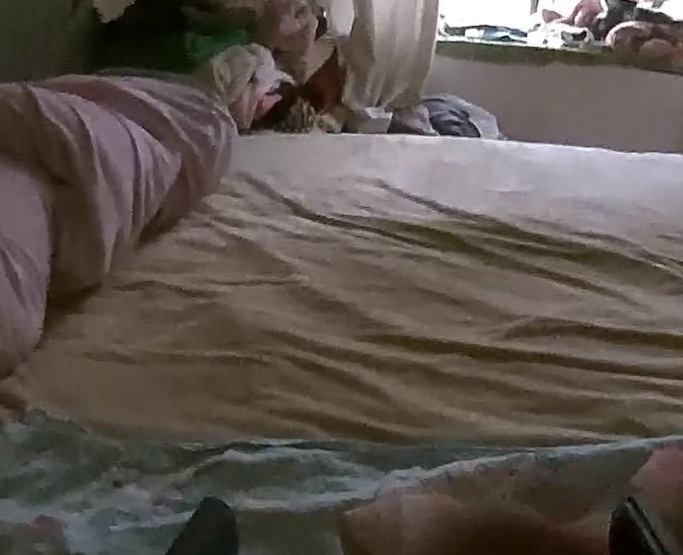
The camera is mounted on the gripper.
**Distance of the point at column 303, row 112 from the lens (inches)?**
72.6 in.

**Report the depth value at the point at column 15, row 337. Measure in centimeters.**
56.2 cm.

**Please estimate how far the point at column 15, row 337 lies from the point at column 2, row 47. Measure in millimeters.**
1120 mm.

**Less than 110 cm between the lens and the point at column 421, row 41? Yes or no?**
No.

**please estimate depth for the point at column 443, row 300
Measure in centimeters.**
65.3 cm.

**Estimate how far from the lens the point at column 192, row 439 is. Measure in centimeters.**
45.5 cm.

